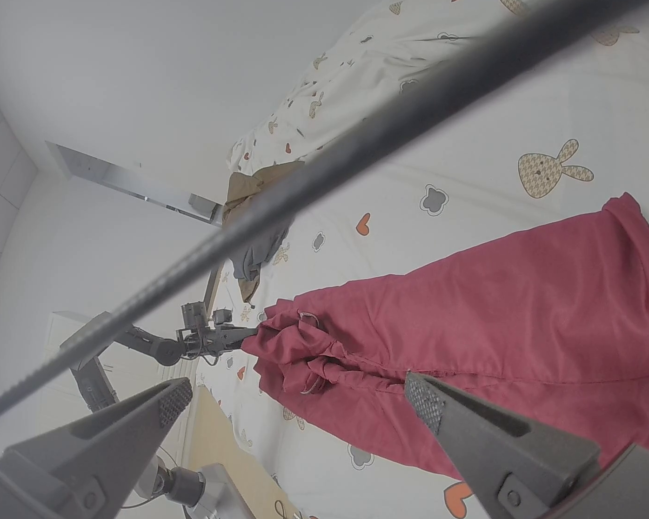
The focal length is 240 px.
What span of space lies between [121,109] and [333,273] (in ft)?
6.061

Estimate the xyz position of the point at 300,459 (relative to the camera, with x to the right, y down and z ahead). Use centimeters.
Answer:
(-3.4, 35.6, 35.3)

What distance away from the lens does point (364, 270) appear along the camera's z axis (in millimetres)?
400

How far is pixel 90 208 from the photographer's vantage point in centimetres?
234.2

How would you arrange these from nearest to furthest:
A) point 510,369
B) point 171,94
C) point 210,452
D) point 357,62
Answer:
point 510,369
point 357,62
point 171,94
point 210,452

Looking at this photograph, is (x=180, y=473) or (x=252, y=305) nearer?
(x=180, y=473)

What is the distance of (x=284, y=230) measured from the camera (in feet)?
2.291

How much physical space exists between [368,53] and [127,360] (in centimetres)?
308.0

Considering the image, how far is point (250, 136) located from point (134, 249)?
262.0 centimetres

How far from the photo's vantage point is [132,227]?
2694 millimetres

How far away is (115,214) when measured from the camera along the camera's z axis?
256.6 centimetres

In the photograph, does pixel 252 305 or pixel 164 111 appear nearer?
pixel 252 305

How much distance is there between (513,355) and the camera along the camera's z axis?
16.3 centimetres

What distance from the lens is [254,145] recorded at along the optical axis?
111.6 cm

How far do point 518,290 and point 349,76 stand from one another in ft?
1.881

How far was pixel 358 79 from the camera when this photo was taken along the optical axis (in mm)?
489

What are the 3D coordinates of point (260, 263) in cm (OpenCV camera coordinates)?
(-20.9, 1.4, 76.9)

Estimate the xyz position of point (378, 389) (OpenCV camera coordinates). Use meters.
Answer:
(0.066, 0.150, 0.261)

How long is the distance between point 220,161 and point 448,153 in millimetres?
1751

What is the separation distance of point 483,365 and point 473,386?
0.024 meters

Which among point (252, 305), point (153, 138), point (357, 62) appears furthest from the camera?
point (153, 138)

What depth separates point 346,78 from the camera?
50.6 centimetres

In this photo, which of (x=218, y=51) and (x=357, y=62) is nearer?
(x=357, y=62)
